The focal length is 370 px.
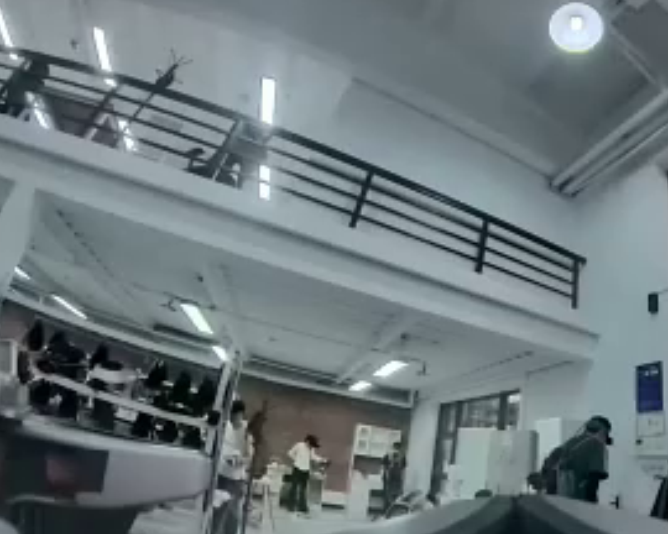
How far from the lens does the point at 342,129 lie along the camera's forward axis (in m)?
3.987

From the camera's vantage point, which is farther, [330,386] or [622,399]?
[330,386]

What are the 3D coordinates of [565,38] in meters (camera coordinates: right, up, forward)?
(1.913, 2.281, 2.813)

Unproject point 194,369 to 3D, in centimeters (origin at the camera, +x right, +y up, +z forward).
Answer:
(-123.0, -83.1, 337.7)

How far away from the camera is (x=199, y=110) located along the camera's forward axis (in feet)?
13.221

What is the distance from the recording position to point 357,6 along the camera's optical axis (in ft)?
14.006

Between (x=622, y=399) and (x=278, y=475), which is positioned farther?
(x=278, y=475)

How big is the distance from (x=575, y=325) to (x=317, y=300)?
2665 millimetres

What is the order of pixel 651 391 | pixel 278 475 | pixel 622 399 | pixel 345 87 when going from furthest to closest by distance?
pixel 278 475, pixel 345 87, pixel 622 399, pixel 651 391

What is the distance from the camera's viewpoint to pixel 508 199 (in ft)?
13.046

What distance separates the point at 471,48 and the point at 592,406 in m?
4.416

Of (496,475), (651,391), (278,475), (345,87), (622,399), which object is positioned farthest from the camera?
(278,475)

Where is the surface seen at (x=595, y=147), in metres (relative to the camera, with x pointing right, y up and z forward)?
(2.808, 1.508, 3.479)

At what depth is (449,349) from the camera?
473.1cm

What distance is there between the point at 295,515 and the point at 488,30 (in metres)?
7.796

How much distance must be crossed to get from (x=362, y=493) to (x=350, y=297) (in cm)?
483.0

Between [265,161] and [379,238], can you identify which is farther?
[265,161]

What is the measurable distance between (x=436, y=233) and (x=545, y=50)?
8.749ft

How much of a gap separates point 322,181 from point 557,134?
325.2cm

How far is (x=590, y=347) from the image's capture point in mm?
3116

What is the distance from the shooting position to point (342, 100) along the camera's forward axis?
4178 mm

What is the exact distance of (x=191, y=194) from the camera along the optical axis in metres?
3.093

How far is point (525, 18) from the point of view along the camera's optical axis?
11.481 ft
